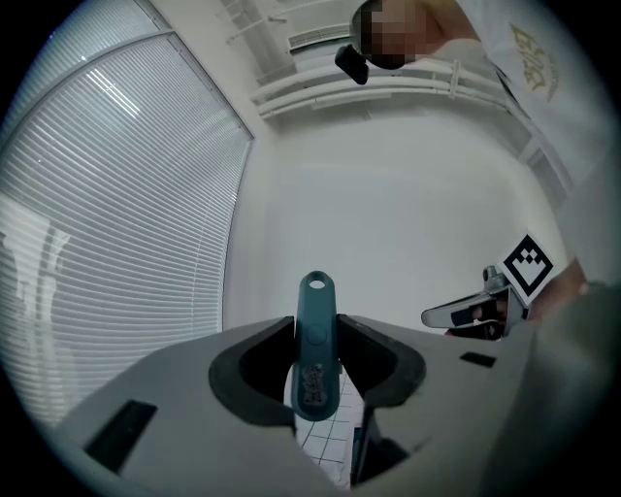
<question>Of the two, the knife at (x=317, y=301) and the point at (x=286, y=266), which is closest to the camera?</question>
<answer>The knife at (x=317, y=301)</answer>
<question>Along the viewing direction, how far away is the point at (x=294, y=120)?</question>
<answer>138.2 cm</answer>
<question>Length of the straight line joining the point at (x=294, y=120) and the knife at (x=317, y=301)?</question>
<answer>199.2 cm</answer>
<question>Could you estimate how far the point at (x=434, y=268) is from the camera?</question>
<answer>65.9 cm</answer>
